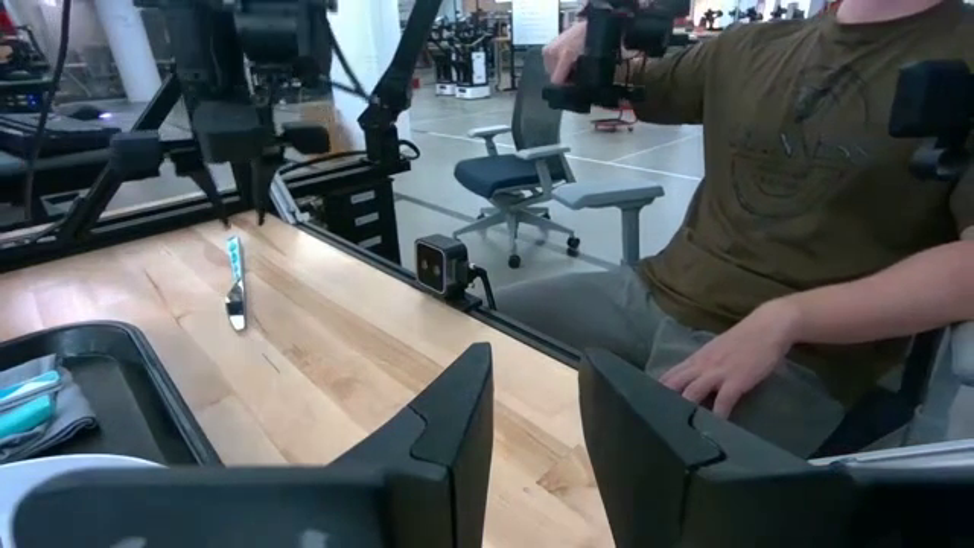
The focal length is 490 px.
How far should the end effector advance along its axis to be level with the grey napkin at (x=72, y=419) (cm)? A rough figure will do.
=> 16
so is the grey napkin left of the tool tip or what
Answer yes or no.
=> Yes.
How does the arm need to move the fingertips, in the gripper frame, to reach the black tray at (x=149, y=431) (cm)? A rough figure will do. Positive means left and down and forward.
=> +23, +14, +16
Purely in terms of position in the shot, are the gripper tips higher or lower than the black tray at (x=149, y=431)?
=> Higher.
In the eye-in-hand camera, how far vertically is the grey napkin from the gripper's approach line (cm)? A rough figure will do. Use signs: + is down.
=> +13
